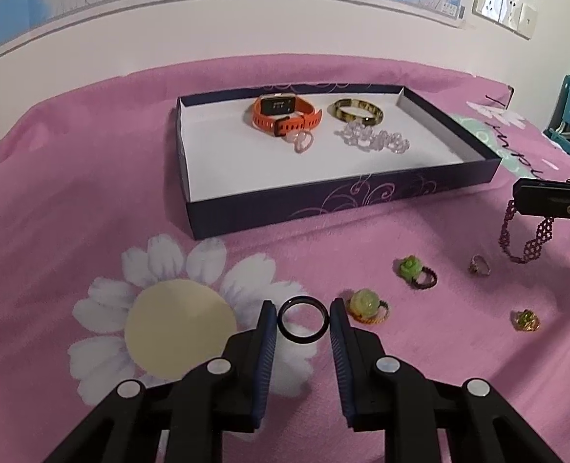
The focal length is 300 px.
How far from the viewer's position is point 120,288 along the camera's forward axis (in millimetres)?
161

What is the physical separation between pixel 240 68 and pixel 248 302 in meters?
0.333

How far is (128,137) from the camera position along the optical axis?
0.929 ft

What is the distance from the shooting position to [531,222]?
224mm

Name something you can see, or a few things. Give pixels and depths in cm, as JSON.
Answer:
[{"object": "purple box", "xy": [338, 202], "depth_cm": 20.9}]

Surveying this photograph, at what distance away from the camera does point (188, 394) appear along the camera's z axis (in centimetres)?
6.7

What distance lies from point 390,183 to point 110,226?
0.210 m

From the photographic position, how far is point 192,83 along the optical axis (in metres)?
0.354

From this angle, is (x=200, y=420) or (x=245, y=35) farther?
(x=245, y=35)

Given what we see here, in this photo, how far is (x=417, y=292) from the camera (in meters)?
0.170

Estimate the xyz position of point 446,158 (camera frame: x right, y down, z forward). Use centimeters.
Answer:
(17.4, -8.0, 28.7)

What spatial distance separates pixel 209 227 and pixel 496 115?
0.542 meters

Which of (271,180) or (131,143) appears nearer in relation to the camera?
(271,180)

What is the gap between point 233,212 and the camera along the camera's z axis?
0.607ft

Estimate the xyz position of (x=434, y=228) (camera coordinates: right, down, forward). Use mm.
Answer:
(114, -2, 210)

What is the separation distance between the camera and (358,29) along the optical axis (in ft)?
1.260

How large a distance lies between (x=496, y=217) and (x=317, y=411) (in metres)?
0.229

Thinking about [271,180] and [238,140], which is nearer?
[271,180]
